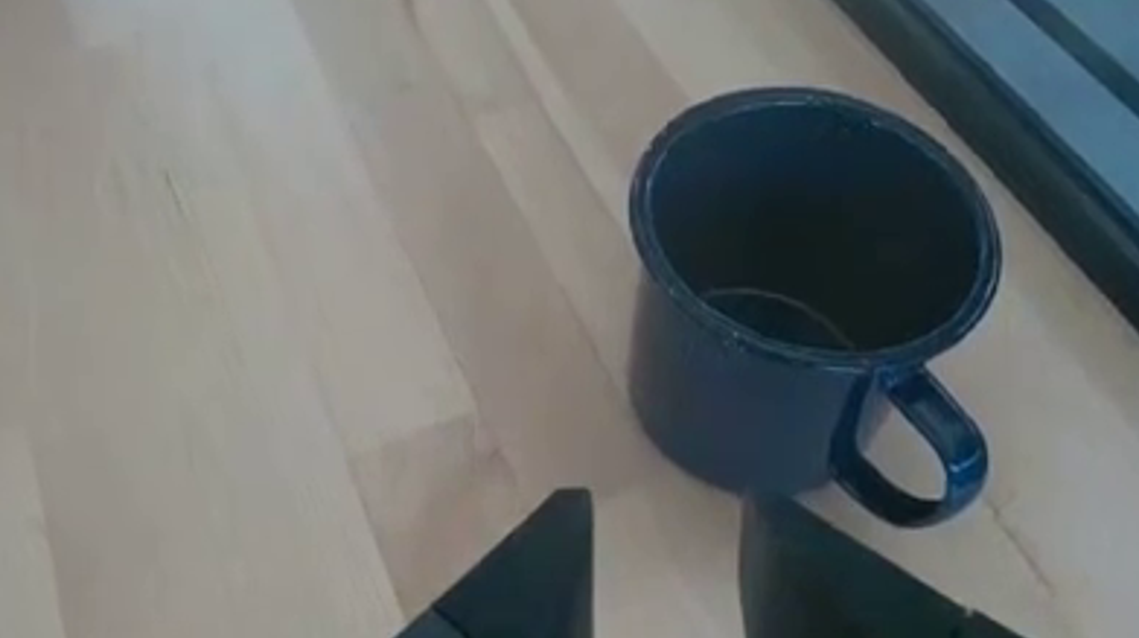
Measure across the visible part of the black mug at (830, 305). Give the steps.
True size ≈ 9.2 cm
Endpoints: (638, 292), (981, 316)
Apparent size = sqrt((981 - 638)^2 + (316 - 292)^2) = 344 px
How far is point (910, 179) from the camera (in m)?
0.285
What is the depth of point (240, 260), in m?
0.353
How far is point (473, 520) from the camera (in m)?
0.304
